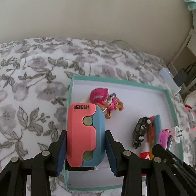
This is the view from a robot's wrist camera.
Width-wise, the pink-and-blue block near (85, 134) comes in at 4.1cm.
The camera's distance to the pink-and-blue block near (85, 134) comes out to 10.8cm.
